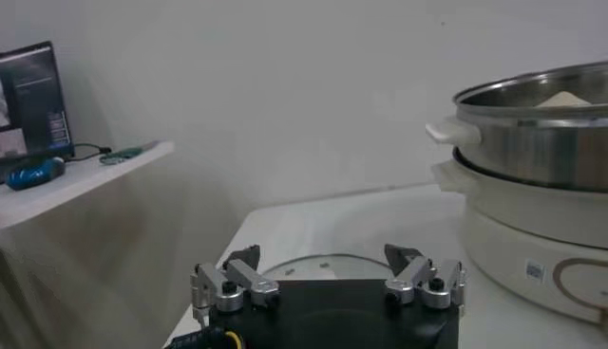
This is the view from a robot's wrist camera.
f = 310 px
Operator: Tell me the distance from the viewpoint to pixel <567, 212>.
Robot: roughly 0.275 meters
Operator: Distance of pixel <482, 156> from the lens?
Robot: roughly 0.338 meters
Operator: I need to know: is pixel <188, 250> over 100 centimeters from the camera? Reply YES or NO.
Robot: NO
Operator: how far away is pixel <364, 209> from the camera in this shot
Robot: roughly 0.650 meters
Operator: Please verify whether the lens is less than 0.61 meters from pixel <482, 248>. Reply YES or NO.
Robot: YES
